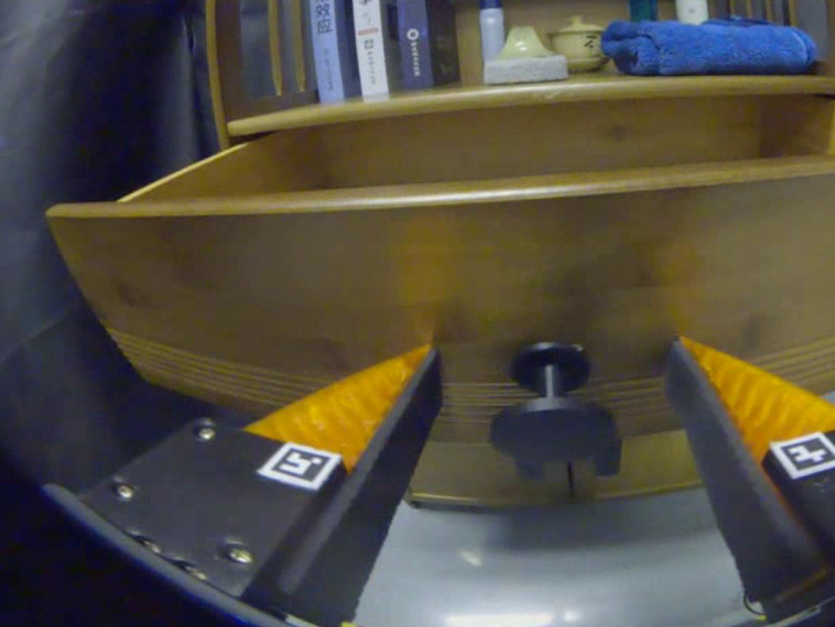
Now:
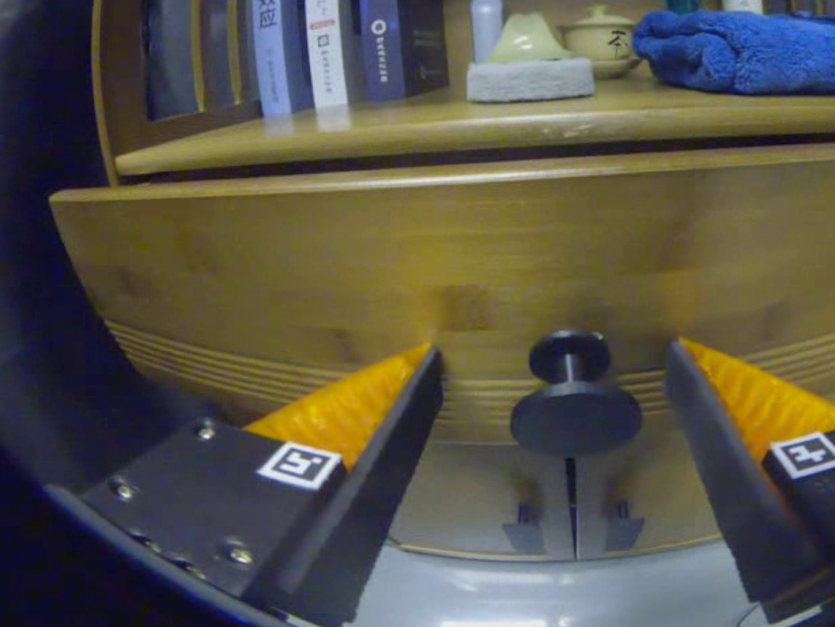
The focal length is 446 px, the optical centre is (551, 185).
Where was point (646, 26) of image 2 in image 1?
[610, 32]
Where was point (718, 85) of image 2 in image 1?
[649, 70]
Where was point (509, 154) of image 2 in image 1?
[513, 107]
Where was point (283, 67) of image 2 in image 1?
[337, 64]
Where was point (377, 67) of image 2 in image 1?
[412, 64]
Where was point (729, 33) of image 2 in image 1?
[654, 36]
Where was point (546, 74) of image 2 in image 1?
[535, 66]
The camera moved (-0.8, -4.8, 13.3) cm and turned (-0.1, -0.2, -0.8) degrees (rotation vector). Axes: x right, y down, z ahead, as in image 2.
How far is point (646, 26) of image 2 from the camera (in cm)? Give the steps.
Match in image 1: (610, 32)
Lens distortion: too large to triangulate
Estimated depth ≈ 33.6 cm
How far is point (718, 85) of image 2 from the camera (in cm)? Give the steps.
Match in image 1: (649, 70)
Lens distortion: too large to triangulate
Estimated depth ≈ 23.1 cm
